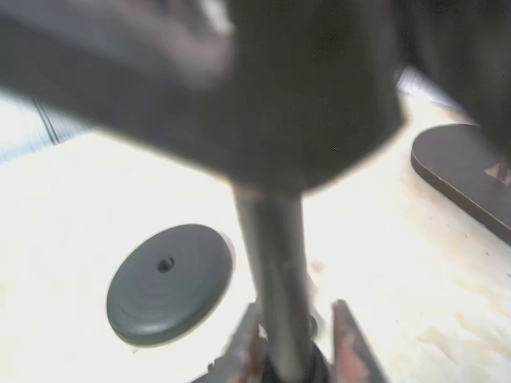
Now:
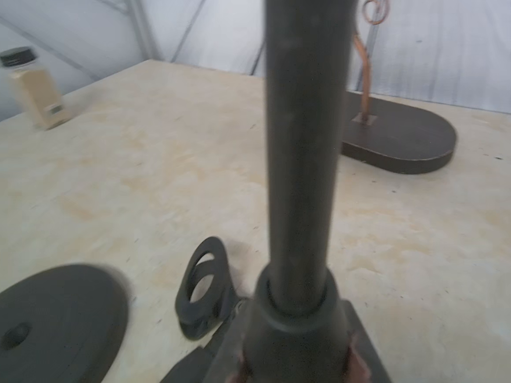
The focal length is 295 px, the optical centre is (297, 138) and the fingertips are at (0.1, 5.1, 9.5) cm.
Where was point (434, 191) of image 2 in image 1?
out of view
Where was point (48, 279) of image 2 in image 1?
[187, 232]
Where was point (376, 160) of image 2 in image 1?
[497, 229]
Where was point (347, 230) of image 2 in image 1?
[432, 295]
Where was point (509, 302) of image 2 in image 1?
out of view
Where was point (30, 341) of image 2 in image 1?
[170, 273]
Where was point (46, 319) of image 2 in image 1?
[181, 261]
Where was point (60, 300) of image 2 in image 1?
[190, 251]
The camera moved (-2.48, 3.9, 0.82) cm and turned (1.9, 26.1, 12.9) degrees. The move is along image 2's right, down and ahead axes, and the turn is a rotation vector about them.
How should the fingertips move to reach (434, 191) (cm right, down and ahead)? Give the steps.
In image 1: out of view, so can't triangulate
Depth by eye ≈ 29.7 cm
Right of the camera ≈ 13.7 cm
Down from the camera ≈ 4.9 cm
From the fingertips = (right, down, depth) - fingertips = (13.7, 4.9, 29.7) - (0.1, 5.1, 9.5) = (13.6, -0.2, 20.2) cm
Is that point where the fingertips would close? no
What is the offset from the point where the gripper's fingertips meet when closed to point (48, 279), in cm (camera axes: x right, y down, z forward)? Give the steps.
In image 1: (187, 232)
Lens distortion: small
Corrected for the turn = (187, 232) rotated by (-1.9, -26.1, -12.9) degrees = (23, 325)
Disparity in y = 325 - 279 = 46 px
Pixels from centre = 325 - 138 = 187 px
Depth = (focal length * move down - pixels from centre * move ahead) / disparity = (295 * 3.9 - 187 * 0.82) / 46 = (1150.5 - 153.34) / 46 = 997.16 / 46 = 21.7 cm
Right of the camera ≈ -18.4 cm
Down from the camera ≈ 9.6 cm
From the fingertips = (right, down, depth) - fingertips = (-18.4, 9.6, 21.7) - (0.1, 5.1, 9.5) = (-18.5, 4.5, 12.2) cm
Is that point where the fingertips would close? no
